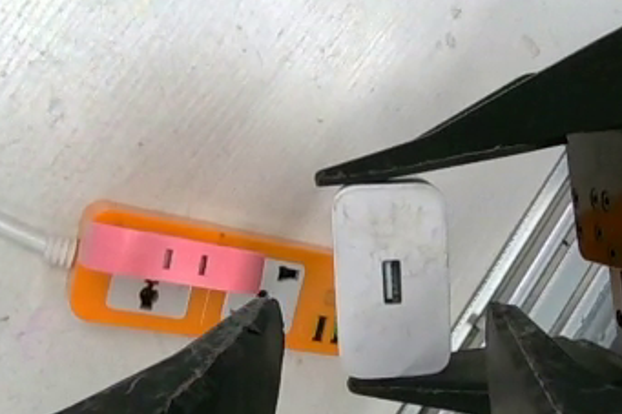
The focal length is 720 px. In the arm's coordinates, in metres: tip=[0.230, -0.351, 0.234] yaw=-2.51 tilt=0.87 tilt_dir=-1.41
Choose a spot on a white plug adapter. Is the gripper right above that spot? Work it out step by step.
White plug adapter: pixel (391, 254)
Spot straight below the gripper: (200, 226)
Offset right in the image ≈ 0.024 m
Offset up in the image ≈ 0.006 m (measured parallel to the ground, though from here the point appears below the landing spot)
Image right, in the arm's axes = (cos(yaw), sin(yaw)) = (cos(-2.51), sin(-2.51)) = (-0.807, -0.590)
Image up, in the arm's axes = (-sin(yaw), cos(yaw)) = (0.590, -0.807)
Move = offset right * image right + offset up * image up = 0.024 * (-0.807, -0.590) + 0.006 * (0.590, -0.807) = (-0.016, -0.019) m
New position = tip + move = (0.230, -0.351) + (-0.016, -0.019) = (0.214, -0.370) m
Distance to move = sqrt((-0.016)^2 + (-0.019)^2) = 0.025 m
Lined up (within 0.02 m)? 0.025 >= 0.02, so no
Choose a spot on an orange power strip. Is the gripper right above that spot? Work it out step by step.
Orange power strip: pixel (298, 269)
Spot straight below the gripper: (200, 226)
Offset right in the image ≈ 0.046 m
Offset up in the image ≈ -0.024 m
Image right, in the arm's axes = (cos(yaw), sin(yaw)) = (cos(-2.51), sin(-2.51)) = (-0.807, -0.590)
Image up, in the arm's axes = (-sin(yaw), cos(yaw)) = (0.590, -0.807)
Move = offset right * image right + offset up * image up = 0.046 * (-0.807, -0.590) + (-0.024) * (0.590, -0.807) = (-0.051, -0.008) m
New position = tip + move = (0.230, -0.351) + (-0.051, -0.008) = (0.179, -0.359) m
Distance to move = sqrt((-0.051)^2 + (-0.008)^2) = 0.052 m
Lined up (within 0.02 m)? 0.052 >= 0.02, so no
